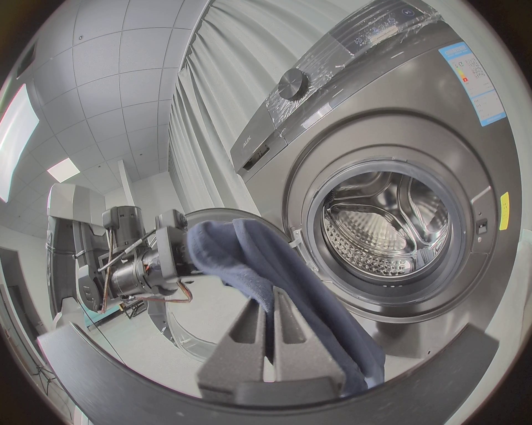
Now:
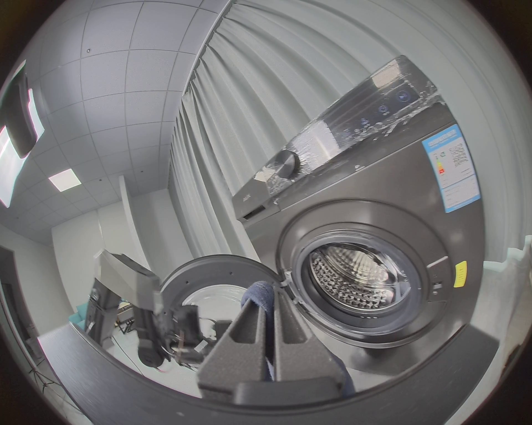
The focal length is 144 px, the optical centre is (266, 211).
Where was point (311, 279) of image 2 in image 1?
[324, 239]
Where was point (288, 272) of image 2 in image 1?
[298, 231]
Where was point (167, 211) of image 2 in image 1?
[169, 194]
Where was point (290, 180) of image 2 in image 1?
[298, 101]
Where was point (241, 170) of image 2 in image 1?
hidden
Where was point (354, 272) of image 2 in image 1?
[368, 241]
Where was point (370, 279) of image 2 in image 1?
[385, 248]
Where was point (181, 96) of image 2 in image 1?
[178, 72]
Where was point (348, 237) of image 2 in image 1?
[374, 165]
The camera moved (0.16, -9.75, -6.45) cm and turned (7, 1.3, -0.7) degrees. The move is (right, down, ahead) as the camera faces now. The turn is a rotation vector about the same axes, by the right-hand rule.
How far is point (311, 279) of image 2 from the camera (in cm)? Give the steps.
Same point in image 1: (324, 239)
Lens distortion: too large to triangulate
Depth ≈ 43.0 cm
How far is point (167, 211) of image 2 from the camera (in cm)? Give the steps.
Same point in image 1: (169, 194)
Lens distortion: too large to triangulate
Depth ≈ 360.6 cm
